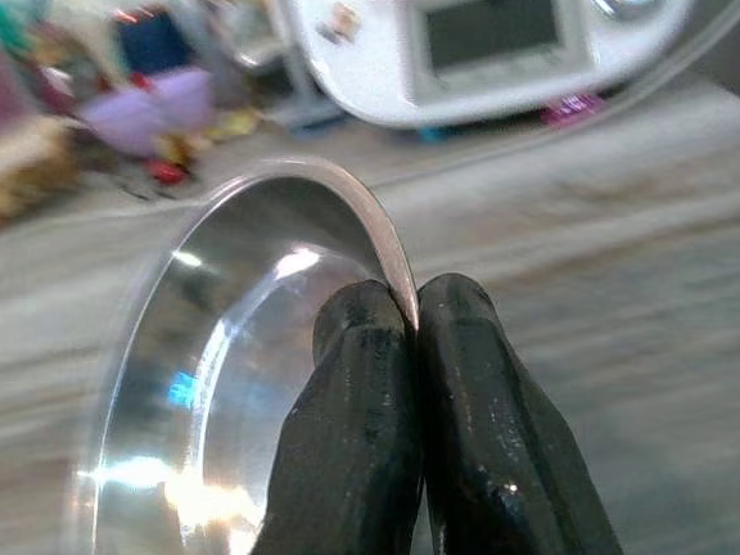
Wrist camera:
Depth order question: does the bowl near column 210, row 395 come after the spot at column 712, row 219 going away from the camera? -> No.
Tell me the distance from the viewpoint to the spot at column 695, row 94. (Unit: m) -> I'd estimate 0.33 metres.
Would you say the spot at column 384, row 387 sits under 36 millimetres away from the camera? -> No.
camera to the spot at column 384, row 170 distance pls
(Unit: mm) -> The camera is 362 millimetres from the spot at column 384, row 170.
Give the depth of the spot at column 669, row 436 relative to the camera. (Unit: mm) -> About 152 millimetres from the camera.
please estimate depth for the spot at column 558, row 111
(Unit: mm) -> It's roughly 339 millimetres from the lens.
